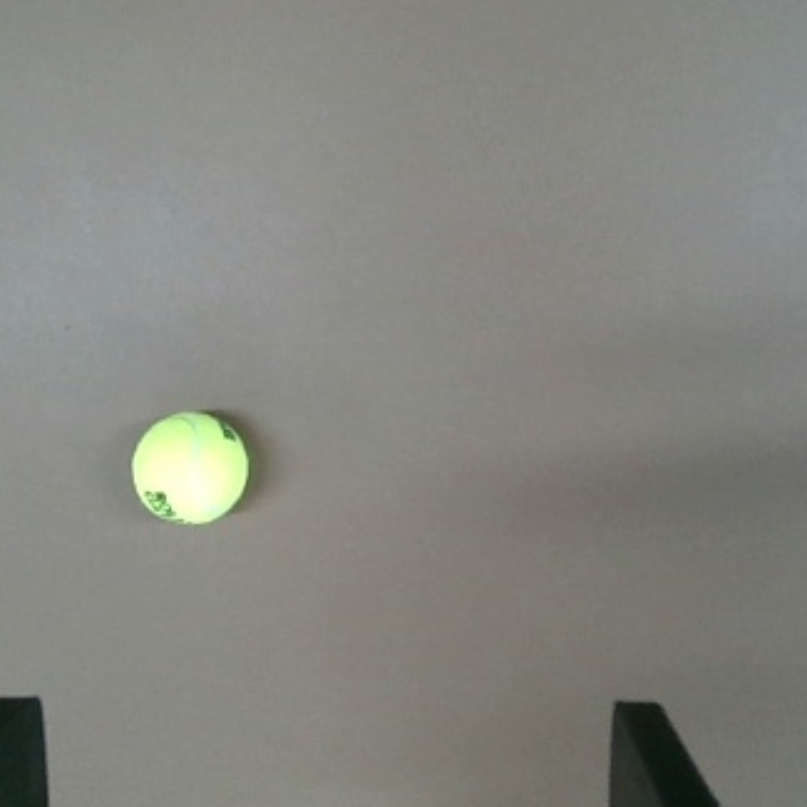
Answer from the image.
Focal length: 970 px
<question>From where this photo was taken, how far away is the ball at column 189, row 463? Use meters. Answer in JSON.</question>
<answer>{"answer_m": 0.575}</answer>
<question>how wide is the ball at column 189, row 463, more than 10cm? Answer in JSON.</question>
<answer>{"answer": false}</answer>
